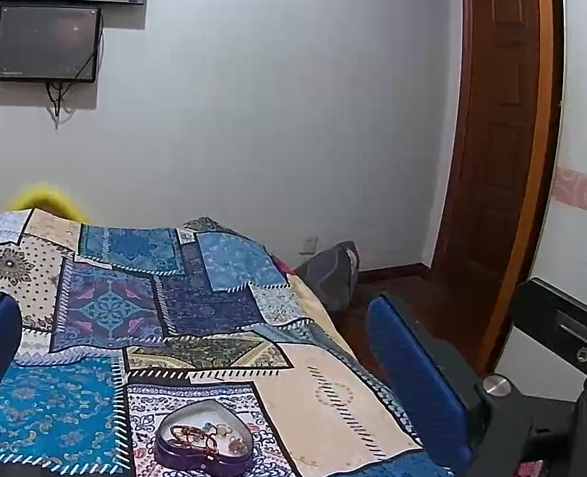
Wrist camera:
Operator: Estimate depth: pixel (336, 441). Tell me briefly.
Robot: Around 466 mm.
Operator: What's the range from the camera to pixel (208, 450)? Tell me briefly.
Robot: Around 375 mm.
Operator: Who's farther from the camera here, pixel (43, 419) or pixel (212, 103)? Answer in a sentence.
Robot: Pixel (212, 103), it's more distant.
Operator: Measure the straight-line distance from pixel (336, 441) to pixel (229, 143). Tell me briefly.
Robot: Best guess: 1434 mm.
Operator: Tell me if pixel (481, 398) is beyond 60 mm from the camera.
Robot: Yep.
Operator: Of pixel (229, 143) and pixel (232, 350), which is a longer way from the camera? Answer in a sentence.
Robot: Pixel (229, 143), it's more distant.
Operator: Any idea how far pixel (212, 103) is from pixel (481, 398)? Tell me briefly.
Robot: 1677 mm
